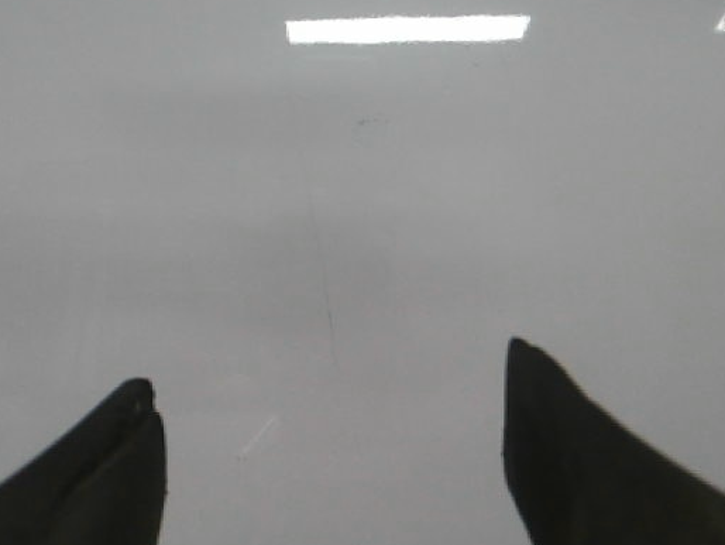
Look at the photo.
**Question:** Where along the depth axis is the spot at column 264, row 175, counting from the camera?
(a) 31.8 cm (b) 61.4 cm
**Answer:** a

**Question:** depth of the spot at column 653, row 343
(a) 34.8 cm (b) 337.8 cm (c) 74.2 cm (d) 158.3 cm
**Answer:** a

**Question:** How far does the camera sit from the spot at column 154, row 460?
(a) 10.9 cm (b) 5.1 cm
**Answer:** a

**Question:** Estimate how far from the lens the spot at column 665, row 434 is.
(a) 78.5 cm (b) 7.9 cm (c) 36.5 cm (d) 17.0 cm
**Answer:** c

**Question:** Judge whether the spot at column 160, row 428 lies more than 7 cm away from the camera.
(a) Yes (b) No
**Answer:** a

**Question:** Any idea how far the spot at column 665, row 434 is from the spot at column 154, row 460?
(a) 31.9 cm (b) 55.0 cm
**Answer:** a

